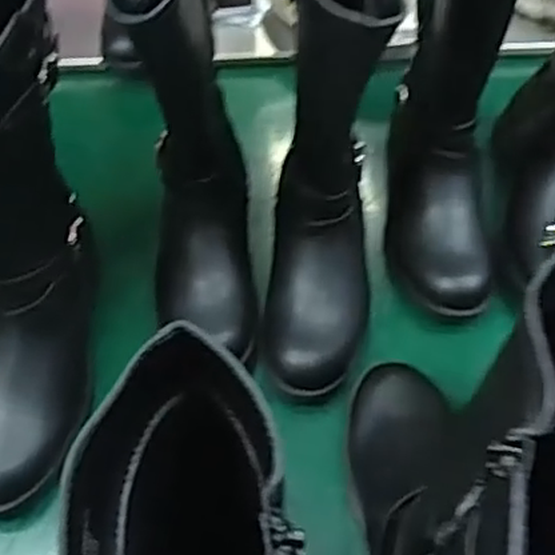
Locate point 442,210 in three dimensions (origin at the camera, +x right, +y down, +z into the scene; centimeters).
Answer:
(13.6, -5.8, 64.4)

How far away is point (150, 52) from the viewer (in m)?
0.45

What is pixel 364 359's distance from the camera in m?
0.63

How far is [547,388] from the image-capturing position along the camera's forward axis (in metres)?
0.25

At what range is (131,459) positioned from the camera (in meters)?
0.29

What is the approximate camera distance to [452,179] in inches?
25.26

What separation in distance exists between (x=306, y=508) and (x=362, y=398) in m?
0.10

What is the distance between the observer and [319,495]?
609 mm

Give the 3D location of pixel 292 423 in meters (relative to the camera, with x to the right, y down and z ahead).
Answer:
(0.010, 0.107, 0.610)

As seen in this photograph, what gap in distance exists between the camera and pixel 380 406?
566 millimetres

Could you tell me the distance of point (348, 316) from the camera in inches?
24.25

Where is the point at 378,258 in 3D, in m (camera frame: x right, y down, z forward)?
(0.088, -0.020, 0.690)

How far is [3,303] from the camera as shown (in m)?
0.56
